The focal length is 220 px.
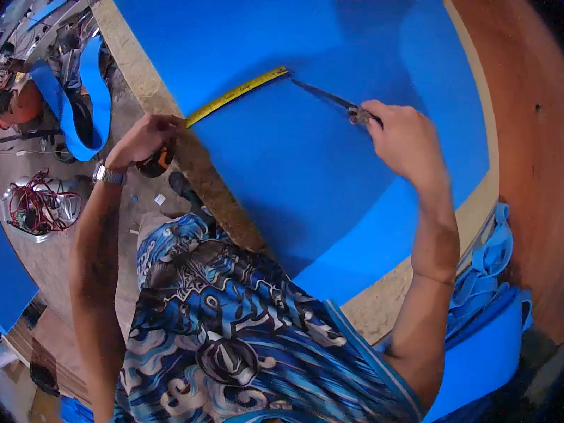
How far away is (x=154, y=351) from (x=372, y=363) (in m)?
0.23

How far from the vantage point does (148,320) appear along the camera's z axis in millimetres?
205

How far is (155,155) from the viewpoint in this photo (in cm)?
28.3

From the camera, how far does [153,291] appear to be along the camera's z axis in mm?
283

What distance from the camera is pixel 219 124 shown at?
0.34 metres

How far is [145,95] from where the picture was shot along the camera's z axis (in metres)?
0.30

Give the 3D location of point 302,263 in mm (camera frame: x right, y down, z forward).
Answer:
(46, 116, 473)

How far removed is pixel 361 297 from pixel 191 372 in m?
0.60

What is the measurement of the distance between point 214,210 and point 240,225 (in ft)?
0.20

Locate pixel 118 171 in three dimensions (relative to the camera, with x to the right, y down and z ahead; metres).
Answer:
(-0.228, -0.056, 0.235)

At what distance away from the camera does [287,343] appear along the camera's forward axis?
19.8 centimetres

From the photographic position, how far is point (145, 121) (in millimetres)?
263

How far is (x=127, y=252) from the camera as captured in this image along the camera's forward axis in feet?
4.00

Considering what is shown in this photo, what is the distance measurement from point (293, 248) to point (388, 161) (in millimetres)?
288

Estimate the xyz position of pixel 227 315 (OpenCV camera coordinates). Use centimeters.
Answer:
(-6.3, 12.4, 23.2)

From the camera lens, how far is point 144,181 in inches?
43.77

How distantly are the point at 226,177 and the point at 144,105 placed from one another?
0.22 meters
